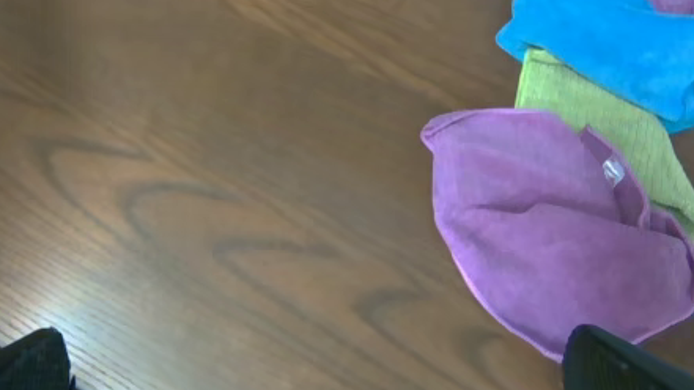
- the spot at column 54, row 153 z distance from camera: 454 millimeters.
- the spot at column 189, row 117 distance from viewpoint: 480 millimeters.
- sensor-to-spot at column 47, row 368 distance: 85 millimeters.
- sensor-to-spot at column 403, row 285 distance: 462 millimeters.
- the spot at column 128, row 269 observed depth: 435 millimeters.
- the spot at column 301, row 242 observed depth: 461 millimeters.
